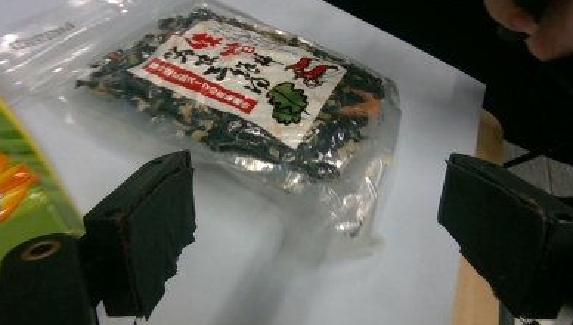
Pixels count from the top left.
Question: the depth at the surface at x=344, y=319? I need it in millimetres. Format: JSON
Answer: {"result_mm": 164}

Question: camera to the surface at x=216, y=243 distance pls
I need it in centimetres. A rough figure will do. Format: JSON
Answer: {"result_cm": 17}

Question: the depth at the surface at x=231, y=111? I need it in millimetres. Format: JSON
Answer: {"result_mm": 188}

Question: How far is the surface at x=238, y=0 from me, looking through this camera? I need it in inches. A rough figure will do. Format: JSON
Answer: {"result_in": 12}

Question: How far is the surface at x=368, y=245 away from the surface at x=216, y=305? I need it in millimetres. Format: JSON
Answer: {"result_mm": 93}

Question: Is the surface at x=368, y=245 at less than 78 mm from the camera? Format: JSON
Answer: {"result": false}

